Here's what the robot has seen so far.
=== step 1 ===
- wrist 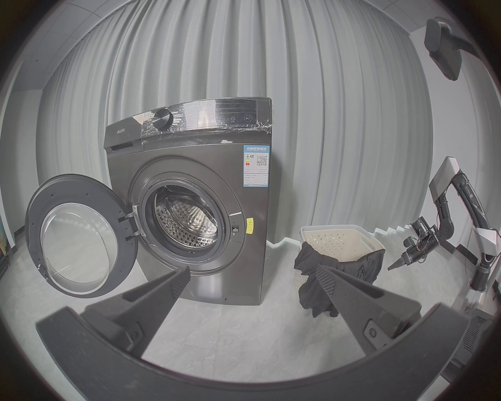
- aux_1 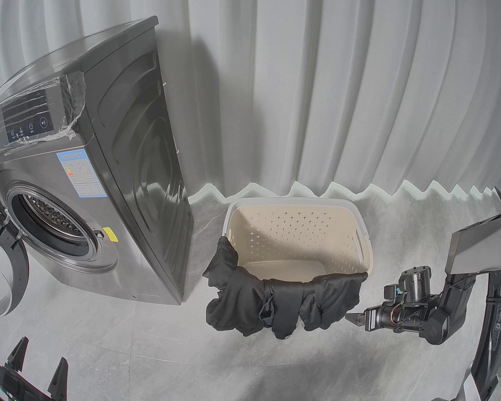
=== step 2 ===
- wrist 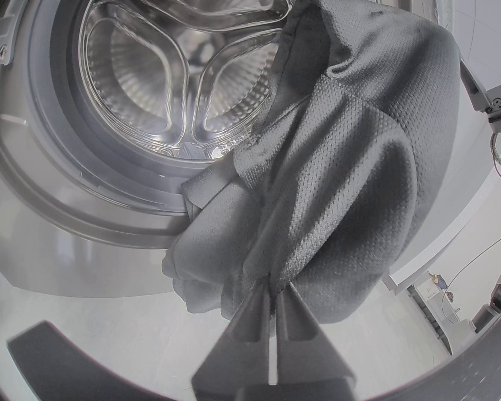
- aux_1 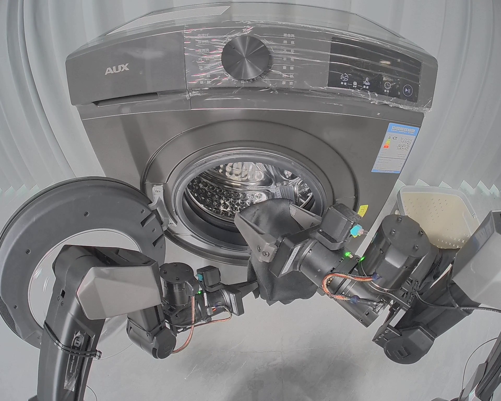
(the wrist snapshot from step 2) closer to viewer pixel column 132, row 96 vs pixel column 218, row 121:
pixel column 132, row 96
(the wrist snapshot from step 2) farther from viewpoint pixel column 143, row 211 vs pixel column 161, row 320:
pixel column 161, row 320
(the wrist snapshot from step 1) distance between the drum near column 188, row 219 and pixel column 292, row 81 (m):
1.050
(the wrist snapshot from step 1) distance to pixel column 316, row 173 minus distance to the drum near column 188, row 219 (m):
0.367
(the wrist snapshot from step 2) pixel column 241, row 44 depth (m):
0.291
